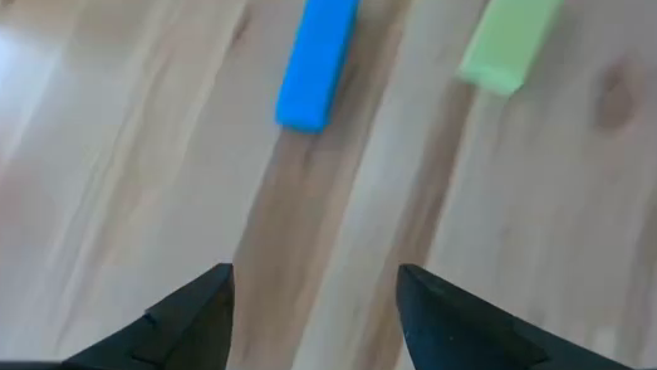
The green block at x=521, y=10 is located 18 centimeters from the end effector's fingertips.
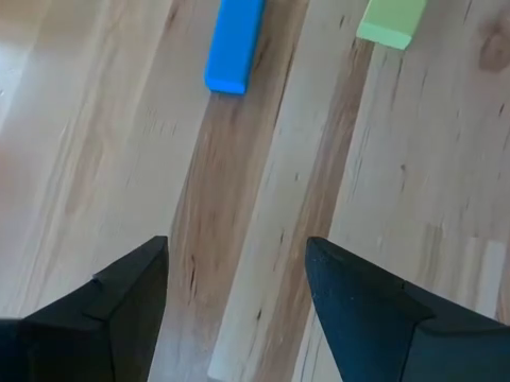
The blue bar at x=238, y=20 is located 16 centimeters from the end effector's fingertips.
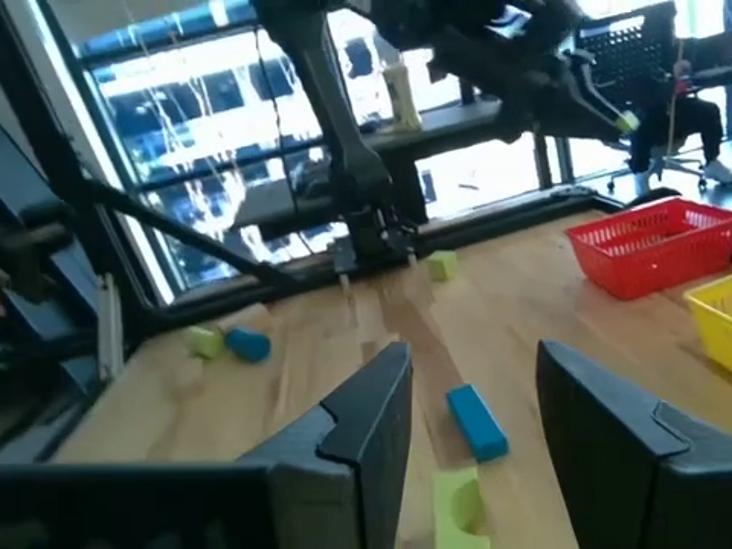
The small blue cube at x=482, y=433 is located 26 centimeters from the end effector's fingertips.
